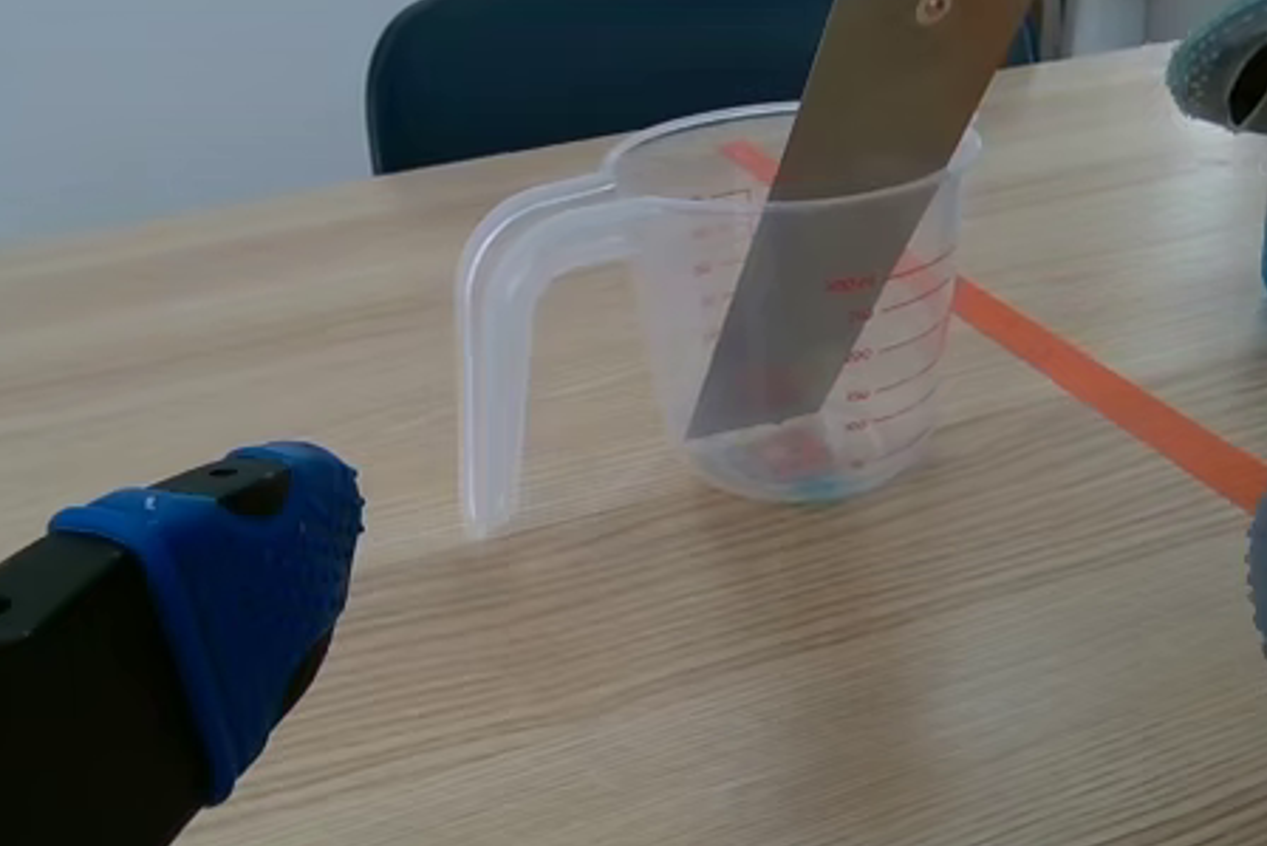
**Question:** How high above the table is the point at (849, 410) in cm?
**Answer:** 2.9

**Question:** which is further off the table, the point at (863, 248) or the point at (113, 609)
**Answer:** point at (113, 609)

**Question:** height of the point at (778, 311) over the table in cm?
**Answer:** 6.0

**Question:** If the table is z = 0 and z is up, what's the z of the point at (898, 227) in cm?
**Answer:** 7.8

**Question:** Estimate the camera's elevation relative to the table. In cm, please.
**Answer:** 16.4

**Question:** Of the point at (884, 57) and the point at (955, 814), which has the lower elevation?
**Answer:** point at (955, 814)

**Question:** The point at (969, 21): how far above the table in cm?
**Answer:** 12.3

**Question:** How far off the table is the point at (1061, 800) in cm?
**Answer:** 0.0

